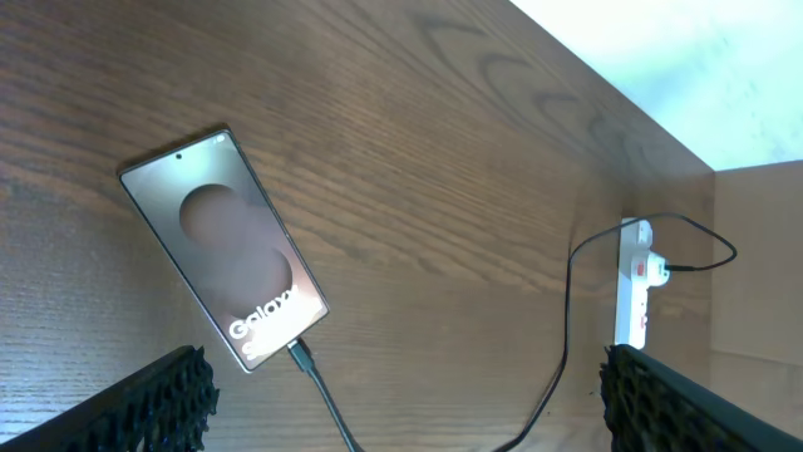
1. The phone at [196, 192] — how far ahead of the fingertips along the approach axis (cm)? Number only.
18.9
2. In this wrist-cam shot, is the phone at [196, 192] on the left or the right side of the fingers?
left
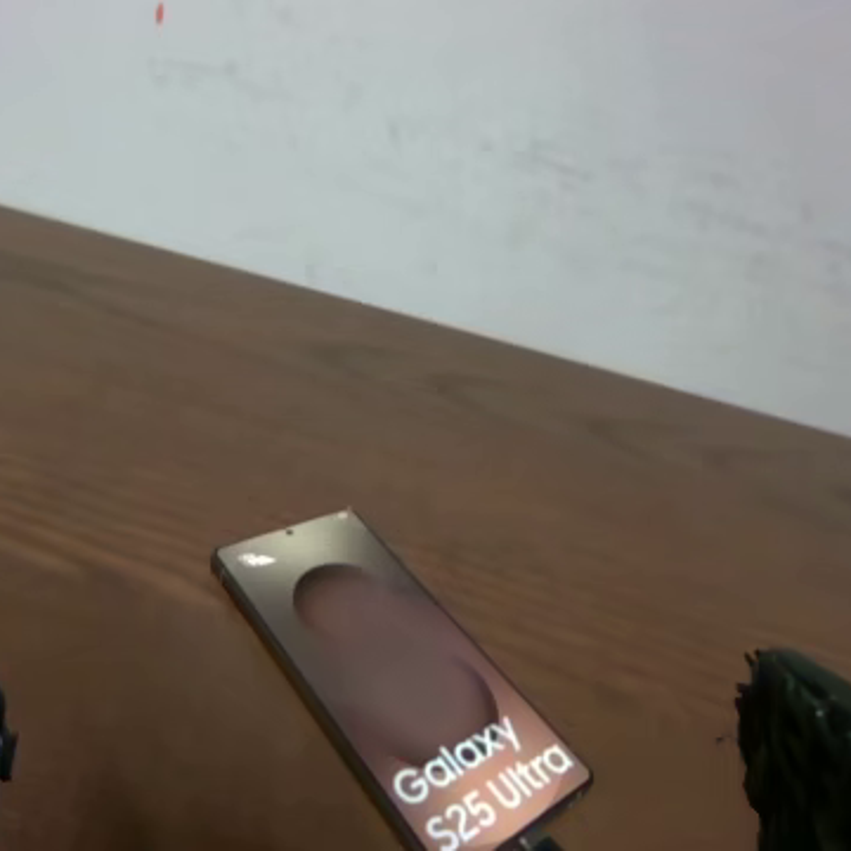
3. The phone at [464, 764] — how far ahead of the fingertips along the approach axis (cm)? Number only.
12.1
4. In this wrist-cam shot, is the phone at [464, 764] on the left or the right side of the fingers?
right
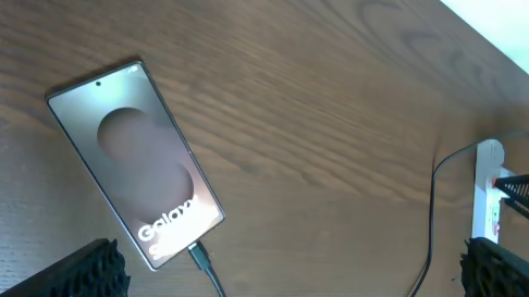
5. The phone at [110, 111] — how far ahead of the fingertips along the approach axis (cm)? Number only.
18.9
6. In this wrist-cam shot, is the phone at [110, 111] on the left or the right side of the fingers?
left
